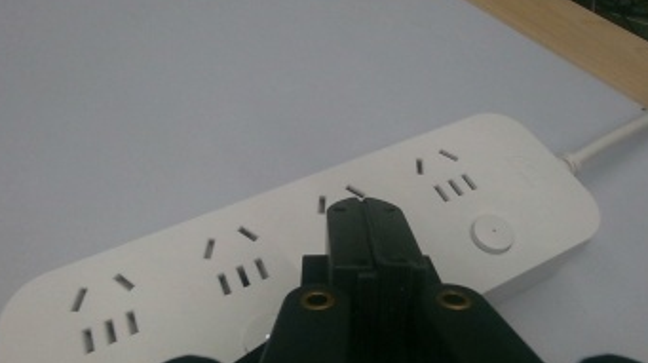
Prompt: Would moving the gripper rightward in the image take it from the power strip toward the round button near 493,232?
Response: Yes.

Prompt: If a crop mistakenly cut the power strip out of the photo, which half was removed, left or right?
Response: Left.

